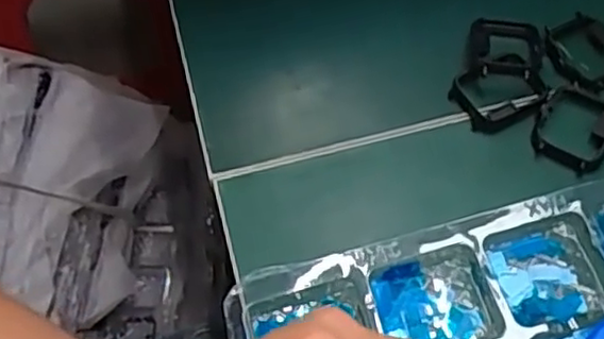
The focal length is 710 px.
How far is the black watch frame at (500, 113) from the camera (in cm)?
36.3
